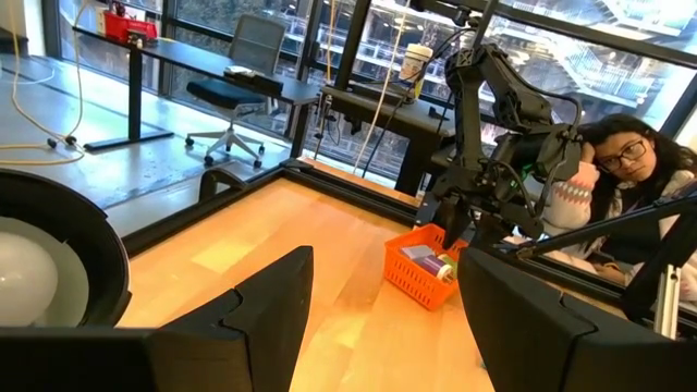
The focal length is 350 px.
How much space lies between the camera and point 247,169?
2753 millimetres

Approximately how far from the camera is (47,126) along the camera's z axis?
2494 millimetres

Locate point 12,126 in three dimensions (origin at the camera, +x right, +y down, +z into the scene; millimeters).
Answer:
(-2280, -488, 2347)

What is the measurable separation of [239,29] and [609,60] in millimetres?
3089

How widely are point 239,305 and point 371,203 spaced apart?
0.681 m

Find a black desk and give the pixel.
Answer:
(207,60)

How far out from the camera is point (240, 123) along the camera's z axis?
3501 millimetres

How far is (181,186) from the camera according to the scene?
2281 mm

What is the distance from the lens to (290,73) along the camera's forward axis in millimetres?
3450

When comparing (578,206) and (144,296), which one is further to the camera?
(578,206)

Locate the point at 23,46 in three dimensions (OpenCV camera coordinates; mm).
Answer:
(-3258, -1520, 3471)

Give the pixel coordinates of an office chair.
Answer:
(235, 93)

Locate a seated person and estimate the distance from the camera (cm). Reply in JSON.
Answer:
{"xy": [626, 179], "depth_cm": 110.2}

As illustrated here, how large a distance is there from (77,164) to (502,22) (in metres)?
3.378

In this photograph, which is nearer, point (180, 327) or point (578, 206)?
point (180, 327)

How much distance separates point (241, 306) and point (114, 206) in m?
2.219

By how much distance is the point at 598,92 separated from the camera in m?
3.011

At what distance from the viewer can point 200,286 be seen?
0.408 metres

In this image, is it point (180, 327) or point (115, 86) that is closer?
point (180, 327)

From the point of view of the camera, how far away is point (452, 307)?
513mm
